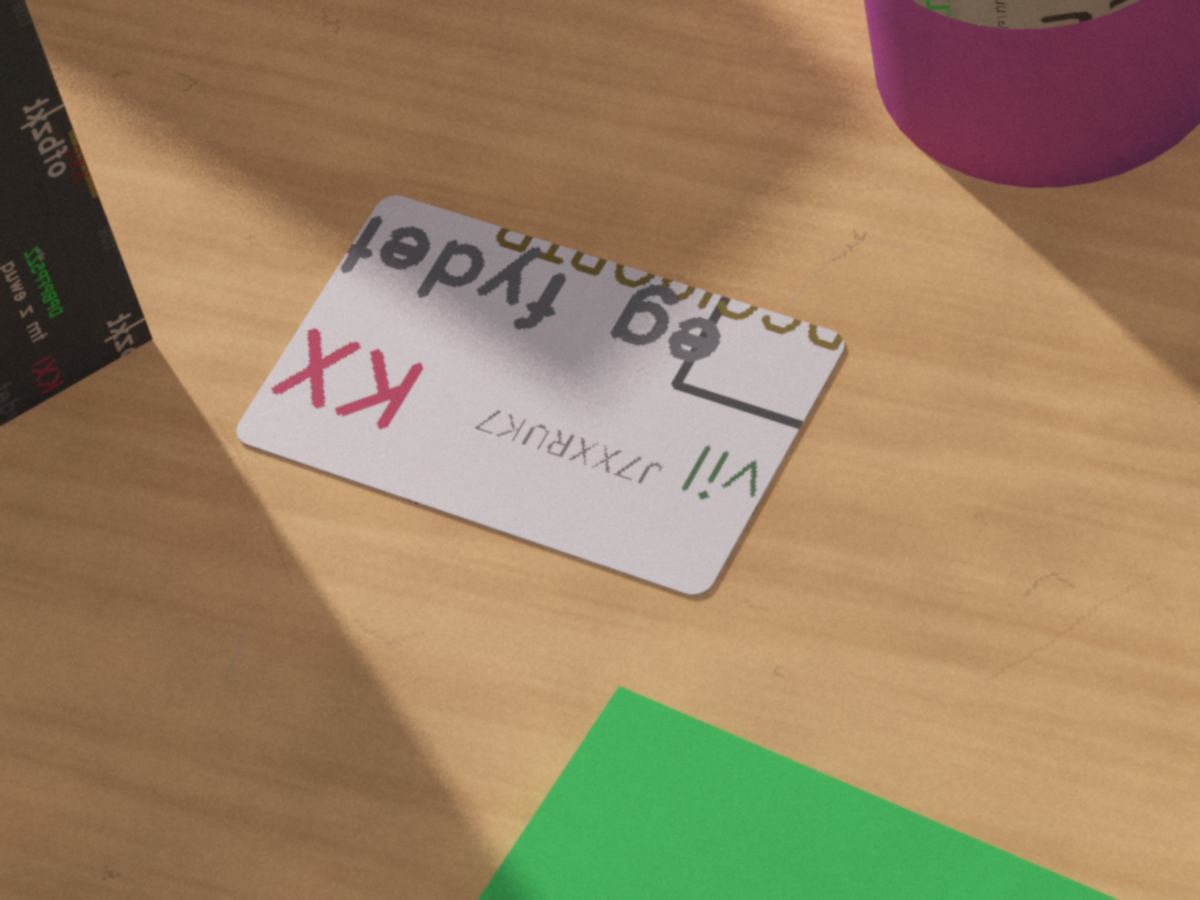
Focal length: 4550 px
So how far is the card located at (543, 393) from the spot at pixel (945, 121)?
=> 7.9 centimeters
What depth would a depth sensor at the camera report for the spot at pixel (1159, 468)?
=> 70.7 centimeters
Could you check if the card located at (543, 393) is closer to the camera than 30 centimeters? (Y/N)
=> N
